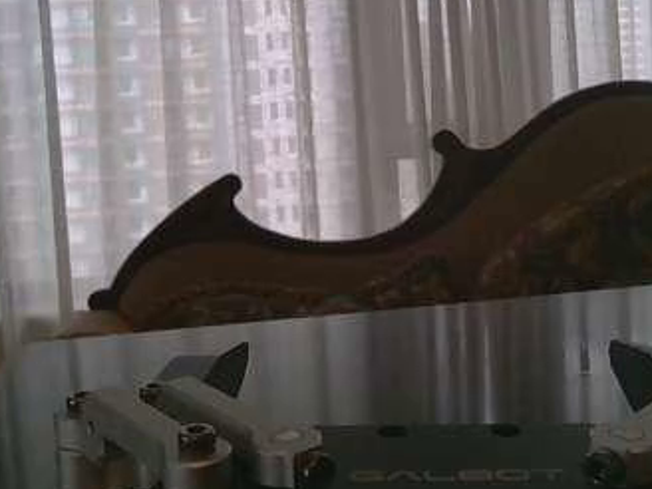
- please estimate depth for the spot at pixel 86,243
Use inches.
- 97.3 in, roughly.
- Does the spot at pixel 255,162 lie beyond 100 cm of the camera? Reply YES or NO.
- YES
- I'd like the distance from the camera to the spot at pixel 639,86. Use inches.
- I'd estimate 76.4 in.
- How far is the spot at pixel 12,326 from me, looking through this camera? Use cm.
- It's roughly 248.7 cm from the lens.
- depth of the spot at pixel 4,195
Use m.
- 2.439 m.
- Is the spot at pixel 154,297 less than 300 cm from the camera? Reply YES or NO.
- YES
